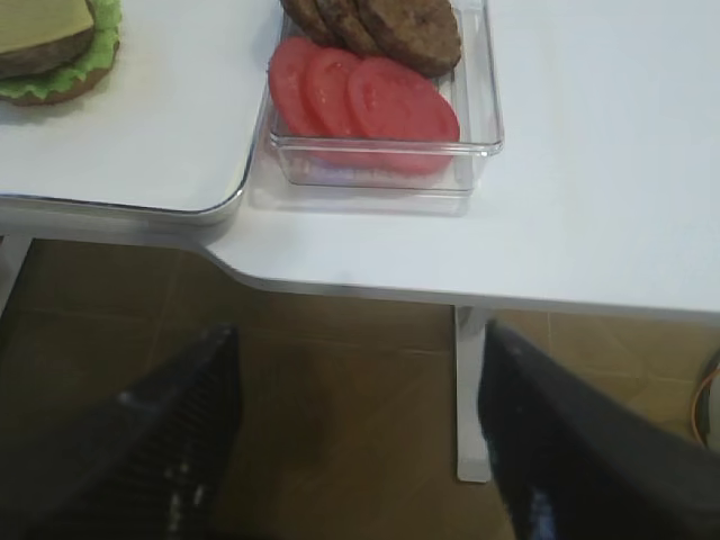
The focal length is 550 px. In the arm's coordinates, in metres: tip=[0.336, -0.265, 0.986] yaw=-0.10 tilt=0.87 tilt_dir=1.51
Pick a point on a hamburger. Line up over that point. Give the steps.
Hamburger: pixel (54, 52)
Spot straight below the gripper: (373, 466)
Offset right in the picture: about -0.198 m
Offset up in the picture: about 0.236 m
Picture right, in the arm's axes = (cos(yaw), sin(yaw)) = (cos(-0.10), sin(-0.10)) = (0.995, -0.100)
Picture up, in the arm's axes = (-sin(yaw), cos(yaw)) = (0.100, 0.995)
Move = offset right * picture right + offset up * picture up = -0.198 * (0.995, -0.100) + 0.236 * (0.100, 0.995) = (-0.173, 0.255) m
New position = tip + move = (0.336, -0.265) + (-0.173, 0.255) = (0.163, -0.010) m
Distance to move = sqrt((-0.173)^2 + 0.255^2) = 0.308 m
Lined up before moving (within 0.02 m)? 0.308 >= 0.02, so no
